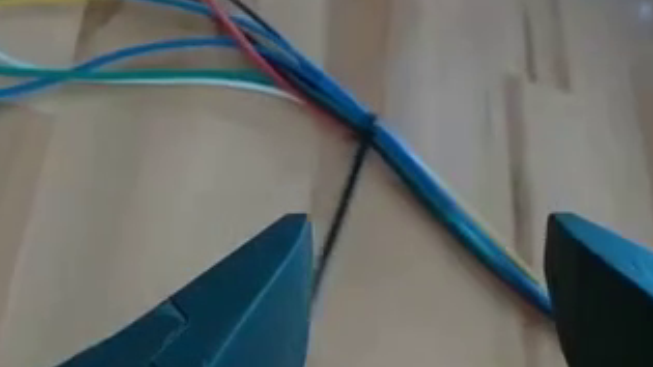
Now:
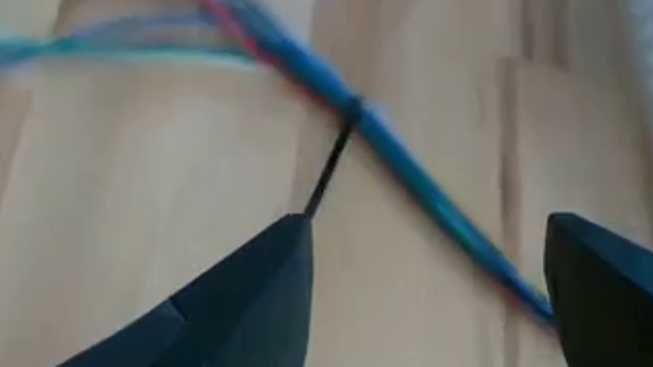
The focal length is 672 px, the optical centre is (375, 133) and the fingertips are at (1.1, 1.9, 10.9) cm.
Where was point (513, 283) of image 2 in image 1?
[530, 293]
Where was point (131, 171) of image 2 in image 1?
[153, 191]
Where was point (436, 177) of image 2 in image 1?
[451, 192]
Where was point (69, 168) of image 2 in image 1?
[92, 190]
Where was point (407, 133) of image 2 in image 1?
[420, 151]
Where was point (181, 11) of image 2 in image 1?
[198, 36]
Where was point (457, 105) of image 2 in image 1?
[467, 123]
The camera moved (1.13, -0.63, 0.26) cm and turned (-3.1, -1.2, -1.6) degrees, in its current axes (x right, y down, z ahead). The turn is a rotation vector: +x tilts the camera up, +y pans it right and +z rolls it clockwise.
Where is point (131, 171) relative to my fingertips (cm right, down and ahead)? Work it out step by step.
Match in image 1: (153, 191)
Lens distortion: small
Without the rotation = (153, 191) rotated by (3.1, 1.2, 1.6) degrees = (168, 148)
Disparity in x = 168 - 131 = 37 px
Pixels from centre = 168 - 375 = -207 px
Depth = (focal length · move right - pixels from centre · move ahead) / disparity = (672 · 1.13 - (-207) · 0.26) / 37 = (759.36 - (-53.82)) / 37 = 813.18 / 37 = 22.0 cm
Right of the camera = (x - centre x) · depth / focal length = (131 - 375) · 22.0 / 672 = -8.0 cm
Down from the camera = (y - centre y) · depth / focal length = (171 - 133) · 22.0 / 672 = 1.2 cm
Offset = (right, down, depth) - fingertips = (-8.0, 1.2, 22.0) - (1.1, 1.9, 10.9) = (-9.1, -0.7, 11.1) cm
Between the fingers? no
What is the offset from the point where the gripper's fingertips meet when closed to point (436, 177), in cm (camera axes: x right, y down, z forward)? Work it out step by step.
Match in image 1: (451, 192)
Lens distortion: small
Without the rotation = (451, 192) rotated by (3.1, 1.2, 1.6) degrees = (464, 158)
Disparity in x = 464 - 436 = 28 px
Pixels from centre = 464 - 375 = 89 px
Depth = (focal length · move right - pixels from centre · move ahead) / disparity = (672 · 1.13 - 89 · 0.26) / 28 = (759.36 - 23.14) / 28 = 736.22 / 28 = 26.3 cm
Right of the camera = (x - centre x) · depth / focal length = (436 - 375) · 26.3 / 672 = 2.4 cm
Down from the camera = (y - centre y) · depth / focal length = (177 - 133) · 26.3 / 672 = 1.7 cm
Offset = (right, down, depth) - fingertips = (2.4, 1.7, 26.3) - (1.1, 1.9, 10.9) = (1.3, -0.2, 15.4) cm
Between the fingers? no
